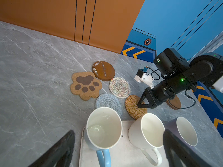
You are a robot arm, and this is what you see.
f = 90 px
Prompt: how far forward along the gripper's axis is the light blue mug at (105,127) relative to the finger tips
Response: 135 millimetres.

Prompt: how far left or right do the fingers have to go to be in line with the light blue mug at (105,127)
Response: Left: 41 millimetres.

